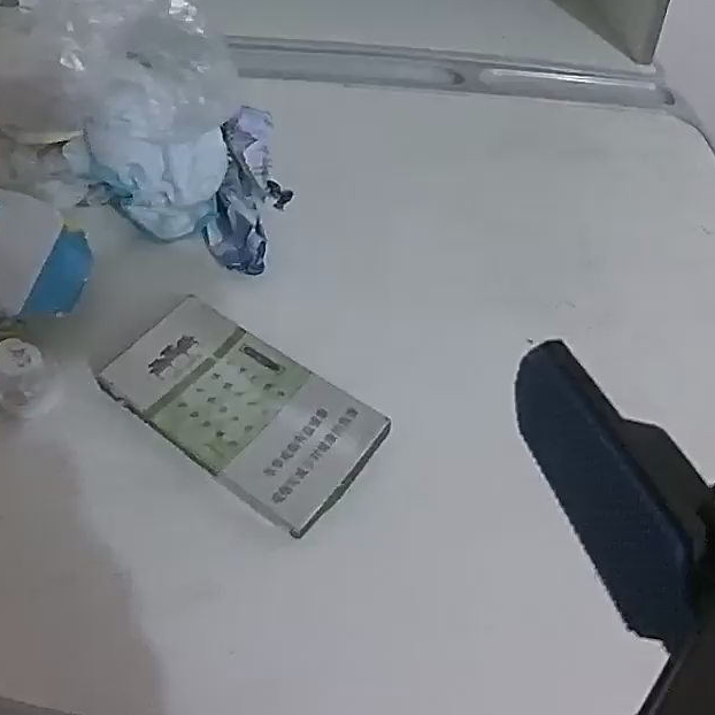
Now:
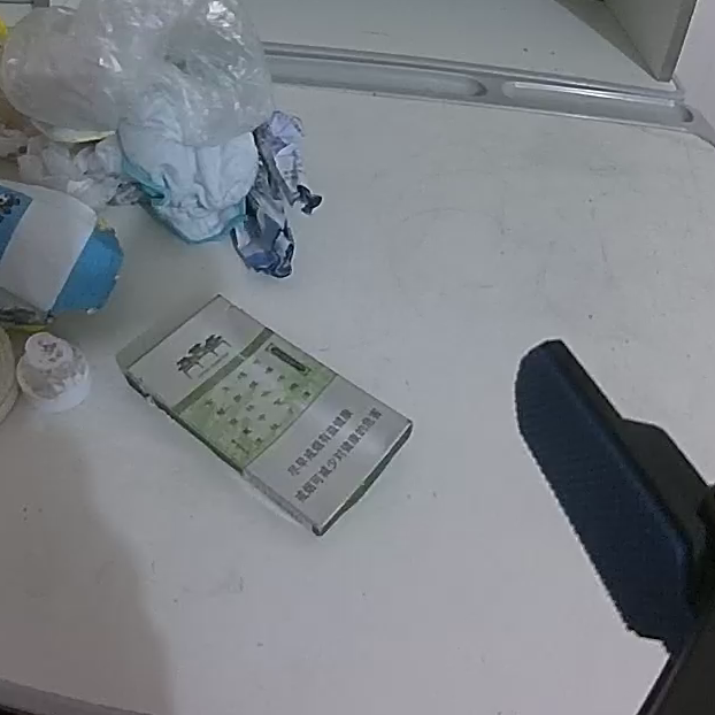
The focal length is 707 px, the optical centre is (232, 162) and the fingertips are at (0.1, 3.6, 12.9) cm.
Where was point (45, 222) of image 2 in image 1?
[11, 226]
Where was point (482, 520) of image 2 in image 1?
[465, 519]
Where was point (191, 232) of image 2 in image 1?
[162, 231]
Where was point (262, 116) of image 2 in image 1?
[230, 111]
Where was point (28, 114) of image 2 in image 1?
out of view
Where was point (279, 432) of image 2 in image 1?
[253, 434]
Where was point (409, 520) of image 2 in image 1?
[390, 521]
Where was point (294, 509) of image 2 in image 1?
[271, 512]
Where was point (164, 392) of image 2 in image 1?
[136, 396]
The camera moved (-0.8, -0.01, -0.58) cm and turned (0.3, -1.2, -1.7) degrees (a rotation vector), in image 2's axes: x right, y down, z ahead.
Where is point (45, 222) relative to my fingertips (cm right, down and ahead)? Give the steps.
Match in image 1: (11, 226)
Lens distortion: too large to triangulate
Estimated depth ≈ 28.7 cm
Right of the camera ≈ -7.8 cm
Down from the camera ≈ 2.5 cm
From the fingertips = (right, down, depth) - fingertips = (-7.8, 2.5, 28.7) - (0.1, 3.6, 12.9) = (-7.9, -1.1, 15.8) cm
Between the fingers? no
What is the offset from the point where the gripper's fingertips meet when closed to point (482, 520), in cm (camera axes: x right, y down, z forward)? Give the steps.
Match in image 1: (465, 519)
Lens distortion: too large to triangulate
Estimated depth ≈ 23.0 cm
Right of the camera ≈ 9.4 cm
Down from the camera ≈ 13.5 cm
From the fingertips = (right, down, depth) - fingertips = (9.4, 13.5, 23.0) - (0.1, 3.6, 12.9) = (9.3, 9.9, 10.1) cm
Between the fingers? no
